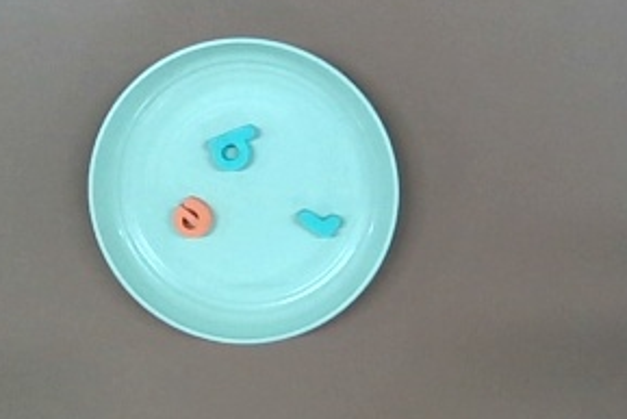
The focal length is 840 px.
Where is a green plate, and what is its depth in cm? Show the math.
Position in the image: (300, 196)
Opposite edges: (90, 191), (398, 191)
Size in the image = 398 - 90 = 308 px
Physical size ~ 19.8 cm
Depth = focal length * physical size / size in the image = 840 * 19.8 / 308 = 54.0 cm
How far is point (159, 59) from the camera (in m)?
0.549
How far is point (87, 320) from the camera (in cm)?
57.9
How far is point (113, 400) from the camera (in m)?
0.589
